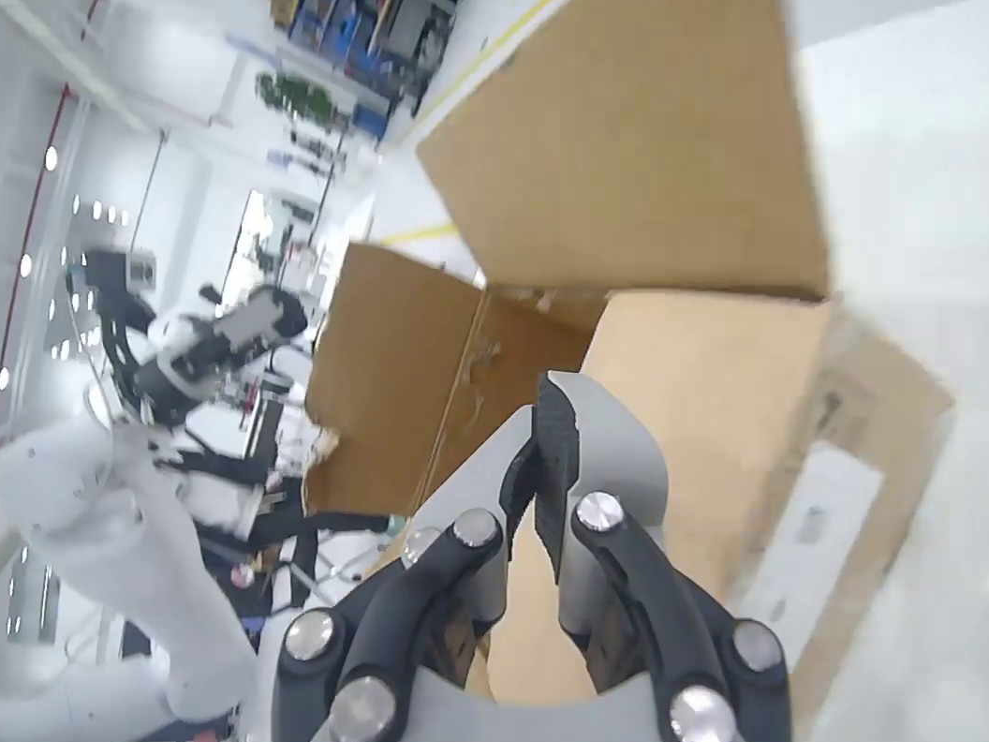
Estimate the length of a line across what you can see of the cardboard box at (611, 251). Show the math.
Physical size: about 37.0 cm
Edge pixels: (425, 166), (948, 407)
Size in the image = sqrt((948 - 425)^2 + (407 - 166)^2) = 576 px
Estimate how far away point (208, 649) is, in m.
0.463
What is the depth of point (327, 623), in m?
0.070
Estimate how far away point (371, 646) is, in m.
0.065
